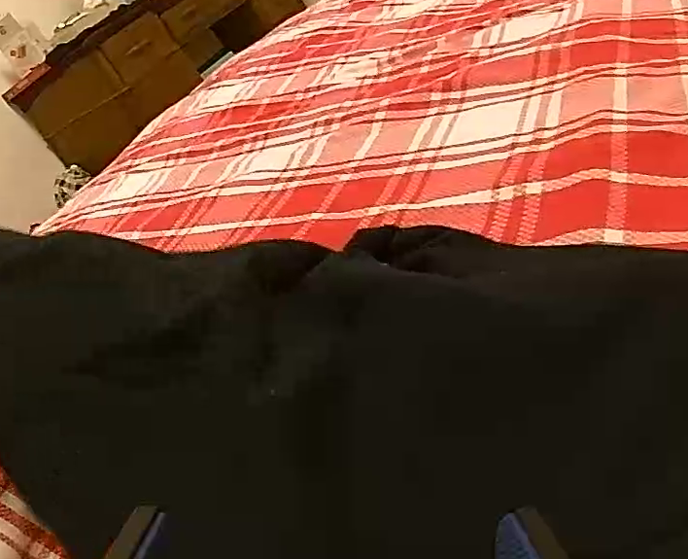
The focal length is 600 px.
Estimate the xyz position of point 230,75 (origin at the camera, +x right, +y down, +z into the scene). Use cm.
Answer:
(-12.7, -23.6, 64.7)

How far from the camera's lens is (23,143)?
1956mm

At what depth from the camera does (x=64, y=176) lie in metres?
2.022

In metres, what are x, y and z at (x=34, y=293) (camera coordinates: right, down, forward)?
(-0.136, 0.003, 0.239)

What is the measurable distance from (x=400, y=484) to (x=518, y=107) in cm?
23.8

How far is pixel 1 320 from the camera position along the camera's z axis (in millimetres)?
232

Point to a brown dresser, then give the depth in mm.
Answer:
(152, 70), 1803 mm

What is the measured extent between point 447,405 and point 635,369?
0.054 meters

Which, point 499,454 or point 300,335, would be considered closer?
point 499,454

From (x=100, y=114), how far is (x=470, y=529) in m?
1.975

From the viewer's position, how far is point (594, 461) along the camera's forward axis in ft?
0.451

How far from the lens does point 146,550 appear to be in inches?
3.71

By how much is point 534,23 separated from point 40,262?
0.381 meters

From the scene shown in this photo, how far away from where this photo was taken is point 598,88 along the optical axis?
0.291 m

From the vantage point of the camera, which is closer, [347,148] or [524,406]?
[524,406]

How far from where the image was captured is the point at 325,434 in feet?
0.572

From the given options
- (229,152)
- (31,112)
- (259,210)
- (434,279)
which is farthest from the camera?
(31,112)

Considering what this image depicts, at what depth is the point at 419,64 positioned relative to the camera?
453mm
